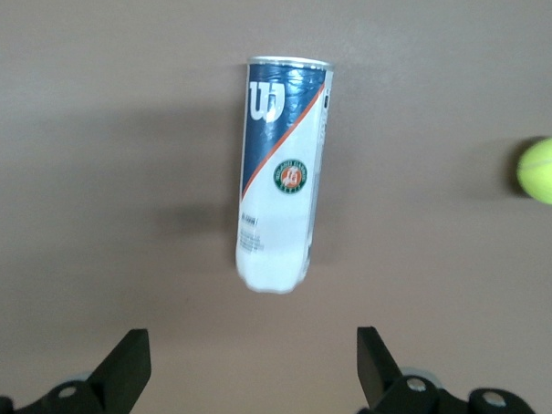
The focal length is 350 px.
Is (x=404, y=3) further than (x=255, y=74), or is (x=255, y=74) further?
(x=404, y=3)

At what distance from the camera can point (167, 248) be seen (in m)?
0.391

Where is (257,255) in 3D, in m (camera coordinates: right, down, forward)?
(-0.017, 0.045, 0.327)

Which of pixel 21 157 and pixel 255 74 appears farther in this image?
pixel 21 157

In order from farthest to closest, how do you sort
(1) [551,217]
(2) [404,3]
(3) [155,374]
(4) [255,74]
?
(3) [155,374] > (1) [551,217] > (2) [404,3] > (4) [255,74]

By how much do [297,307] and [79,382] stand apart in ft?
1.067

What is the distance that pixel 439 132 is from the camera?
35.3cm

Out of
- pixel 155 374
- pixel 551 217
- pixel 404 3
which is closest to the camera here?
pixel 404 3

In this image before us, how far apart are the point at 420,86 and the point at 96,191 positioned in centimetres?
34.5

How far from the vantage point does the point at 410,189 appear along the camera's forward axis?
0.372 meters

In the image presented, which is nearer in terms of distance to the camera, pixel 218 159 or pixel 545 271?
pixel 218 159

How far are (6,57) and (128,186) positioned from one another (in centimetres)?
15.9

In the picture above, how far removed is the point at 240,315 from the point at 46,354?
248 millimetres

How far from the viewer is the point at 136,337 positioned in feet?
0.457

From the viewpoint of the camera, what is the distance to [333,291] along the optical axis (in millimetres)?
409

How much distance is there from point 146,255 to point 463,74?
0.377 meters

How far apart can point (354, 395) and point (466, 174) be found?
1.014 feet

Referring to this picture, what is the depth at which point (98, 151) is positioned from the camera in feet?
1.170

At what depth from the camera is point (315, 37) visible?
0.326 metres

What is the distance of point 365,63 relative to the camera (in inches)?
13.09

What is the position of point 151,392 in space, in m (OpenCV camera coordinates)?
(-0.161, 0.240, 0.453)

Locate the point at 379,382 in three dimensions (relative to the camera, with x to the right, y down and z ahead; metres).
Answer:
(0.034, 0.058, 0.116)

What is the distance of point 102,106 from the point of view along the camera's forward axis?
1.125 feet
